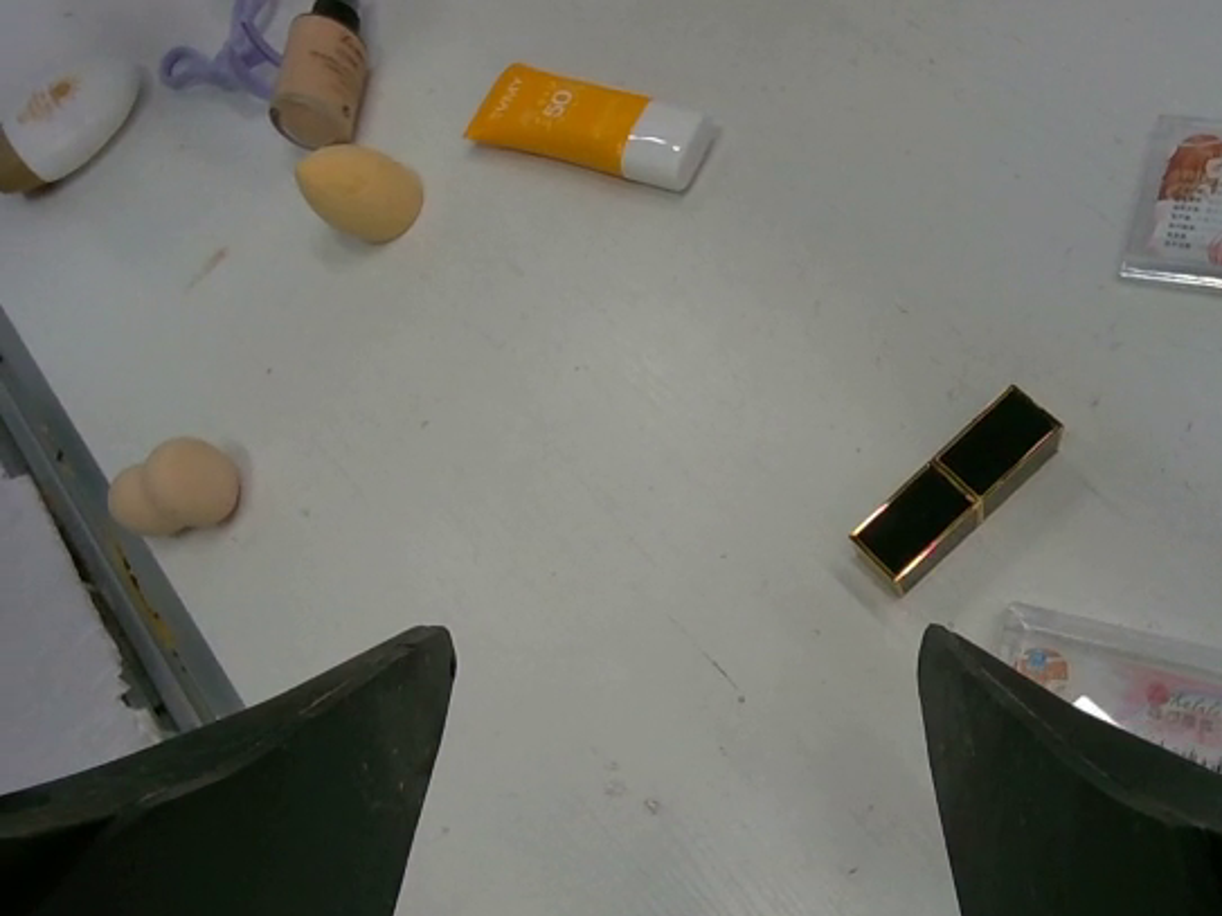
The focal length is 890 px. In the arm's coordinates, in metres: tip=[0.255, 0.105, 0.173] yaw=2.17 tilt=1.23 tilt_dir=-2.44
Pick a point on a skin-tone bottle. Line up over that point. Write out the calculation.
Skin-tone bottle: pixel (322, 68)
Where the gripper would land: (822, 750)
Offset right in the image ≈ -0.223 m
Offset up in the image ≈ 0.315 m
Image right, in the arm's axes = (cos(yaw), sin(yaw)) = (cos(2.17), sin(2.17)) = (-0.564, 0.826)
Image up, in the arm's axes = (-sin(yaw), cos(yaw)) = (-0.826, -0.564)
Move = offset right × image right + offset up × image up = -0.223 × (-0.564, 0.826) + 0.315 × (-0.826, -0.564) = (-0.134, -0.362) m
New position = tip + move = (0.255, 0.105) + (-0.134, -0.362) = (0.121, -0.257) m
Distance to move = √((-0.134)² + (-0.362)²) = 0.386 m
Lined up before moving (within 0.02 m)? 0.386 ≥ 0.02, so no
